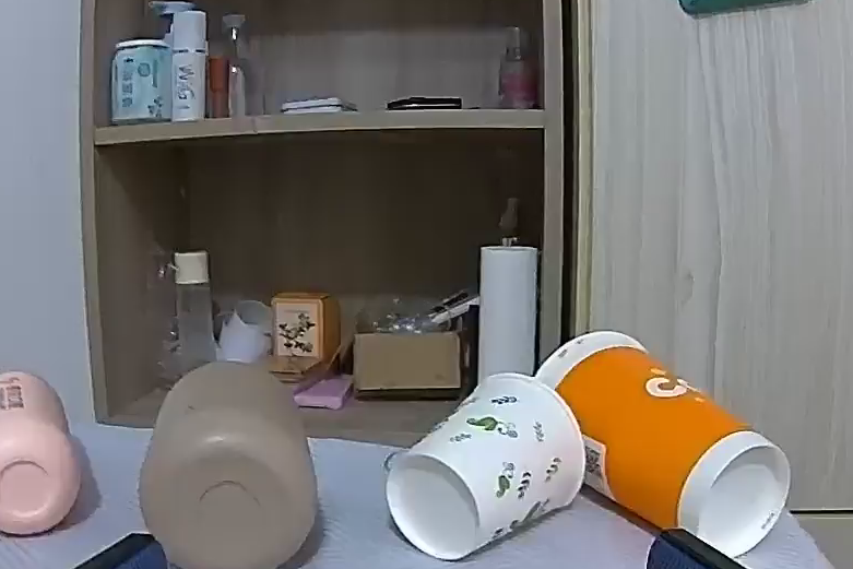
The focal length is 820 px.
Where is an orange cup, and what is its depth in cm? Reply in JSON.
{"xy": [673, 457], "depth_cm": 35.9}
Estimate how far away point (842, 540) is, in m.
0.72
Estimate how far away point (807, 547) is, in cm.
35.9
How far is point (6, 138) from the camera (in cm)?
118.5
